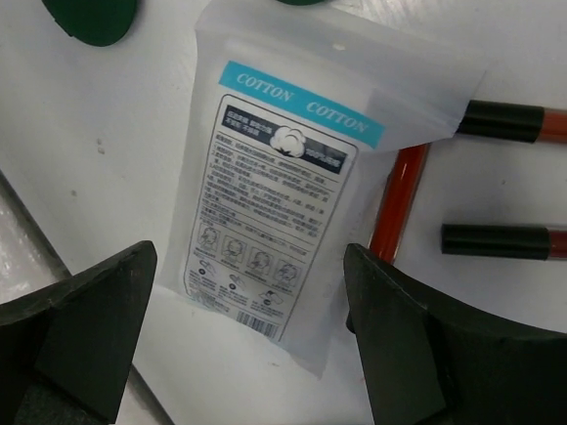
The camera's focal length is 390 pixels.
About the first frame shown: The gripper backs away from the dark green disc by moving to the right.
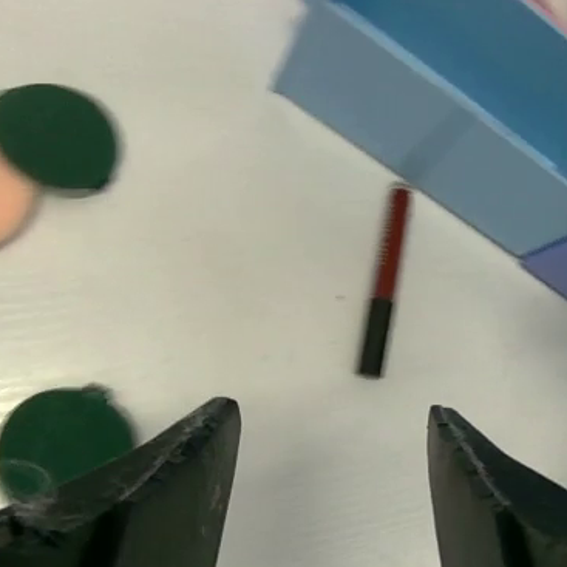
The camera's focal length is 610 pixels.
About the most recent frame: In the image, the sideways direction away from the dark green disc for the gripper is right.
